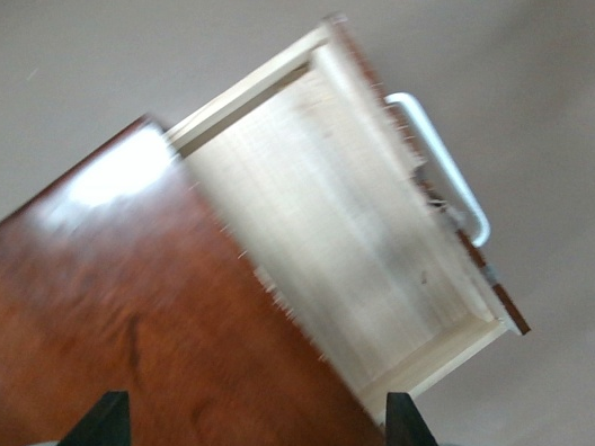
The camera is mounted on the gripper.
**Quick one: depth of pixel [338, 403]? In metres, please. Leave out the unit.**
0.355

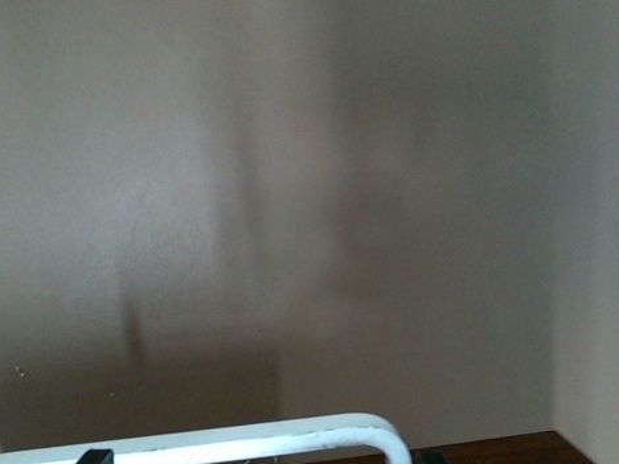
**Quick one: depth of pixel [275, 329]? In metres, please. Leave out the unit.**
0.311

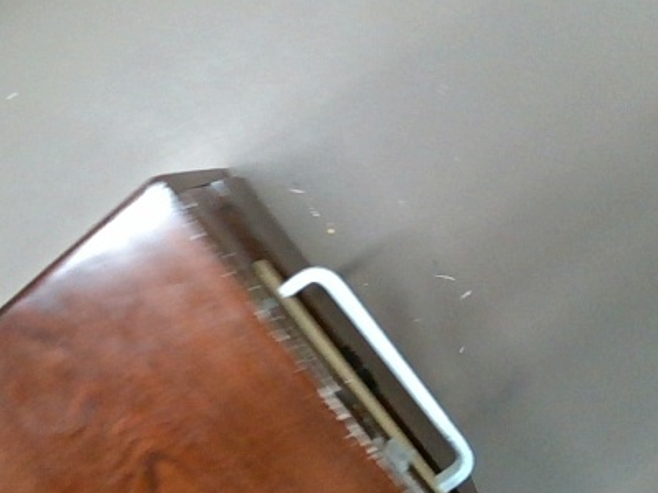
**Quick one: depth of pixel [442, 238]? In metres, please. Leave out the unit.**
0.535

